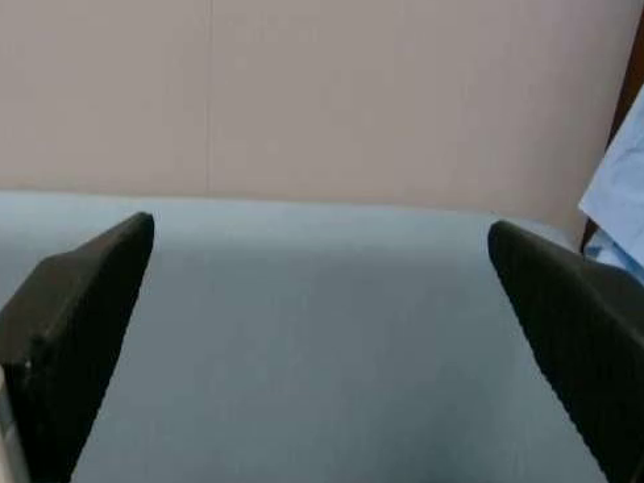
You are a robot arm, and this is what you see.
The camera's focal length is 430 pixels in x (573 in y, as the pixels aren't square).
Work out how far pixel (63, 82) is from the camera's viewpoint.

~577 millimeters

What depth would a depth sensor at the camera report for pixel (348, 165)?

~740 millimeters

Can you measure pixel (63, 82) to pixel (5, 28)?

~85 millimeters

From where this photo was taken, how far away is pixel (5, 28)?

~538 millimeters

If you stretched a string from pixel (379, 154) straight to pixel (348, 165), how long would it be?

~58 millimeters

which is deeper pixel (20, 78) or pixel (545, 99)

Pixel (545, 99)

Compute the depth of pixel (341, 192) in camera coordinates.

~751 millimeters

